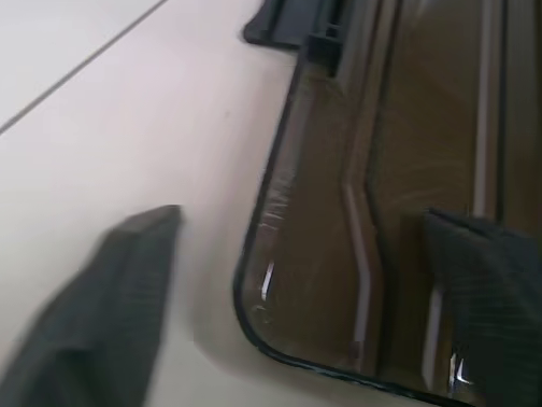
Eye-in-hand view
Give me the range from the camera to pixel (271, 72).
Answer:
12.2 cm
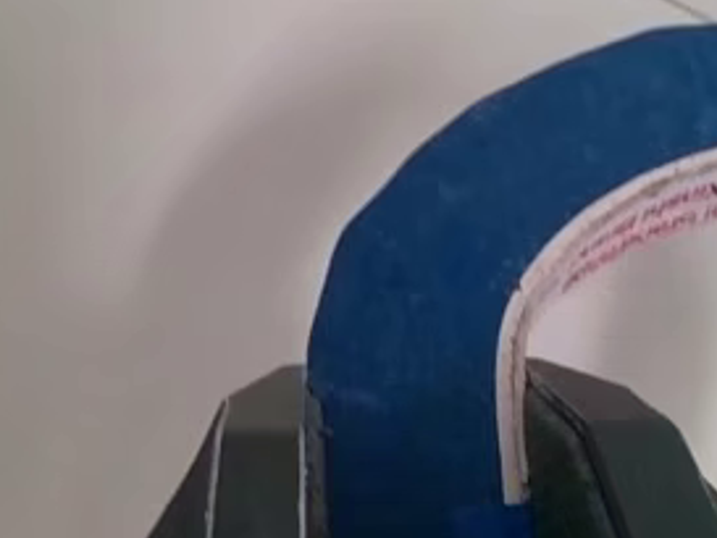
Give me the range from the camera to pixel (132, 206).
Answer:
15.6 cm
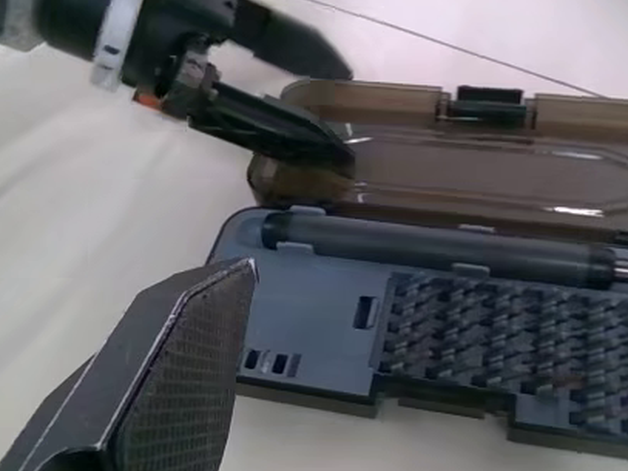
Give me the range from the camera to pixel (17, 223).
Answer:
31.3 cm
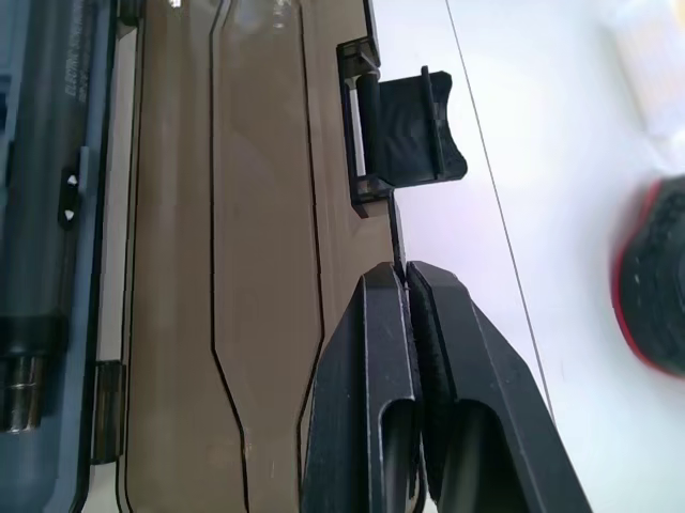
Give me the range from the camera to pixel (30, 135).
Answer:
12.9 cm
